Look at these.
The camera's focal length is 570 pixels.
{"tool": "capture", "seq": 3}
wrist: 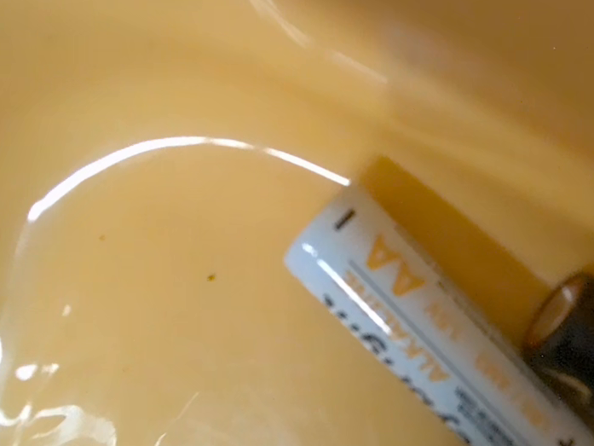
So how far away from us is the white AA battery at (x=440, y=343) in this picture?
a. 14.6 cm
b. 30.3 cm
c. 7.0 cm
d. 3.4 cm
c.

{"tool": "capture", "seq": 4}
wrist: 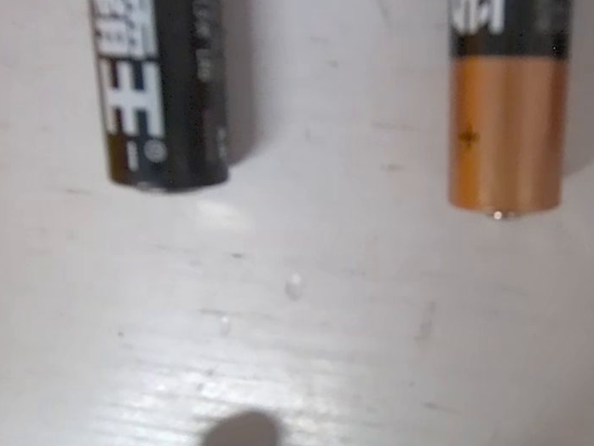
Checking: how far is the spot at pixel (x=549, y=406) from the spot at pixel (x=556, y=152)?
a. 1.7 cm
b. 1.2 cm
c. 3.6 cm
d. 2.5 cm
c.

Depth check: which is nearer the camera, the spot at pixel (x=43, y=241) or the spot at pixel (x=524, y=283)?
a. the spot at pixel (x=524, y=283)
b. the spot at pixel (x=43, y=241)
a.

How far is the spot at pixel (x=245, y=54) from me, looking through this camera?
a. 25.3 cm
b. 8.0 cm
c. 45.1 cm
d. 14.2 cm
b.

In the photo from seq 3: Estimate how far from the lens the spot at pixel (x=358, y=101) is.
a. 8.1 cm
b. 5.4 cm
a.

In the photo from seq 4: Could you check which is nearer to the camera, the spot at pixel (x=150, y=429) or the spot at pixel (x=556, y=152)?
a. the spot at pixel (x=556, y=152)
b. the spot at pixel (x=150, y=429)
a.

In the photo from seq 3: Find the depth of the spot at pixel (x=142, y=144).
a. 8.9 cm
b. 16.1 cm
a.

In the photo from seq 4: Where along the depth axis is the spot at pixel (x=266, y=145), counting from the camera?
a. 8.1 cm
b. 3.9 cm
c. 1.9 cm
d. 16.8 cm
a.

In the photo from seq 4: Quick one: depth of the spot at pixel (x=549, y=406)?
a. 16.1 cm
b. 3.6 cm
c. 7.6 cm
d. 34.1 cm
c.

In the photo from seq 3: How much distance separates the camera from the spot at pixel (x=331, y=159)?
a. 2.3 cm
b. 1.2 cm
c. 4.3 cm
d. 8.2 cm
d.

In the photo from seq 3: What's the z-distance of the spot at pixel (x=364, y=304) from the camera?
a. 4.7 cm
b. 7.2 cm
b.

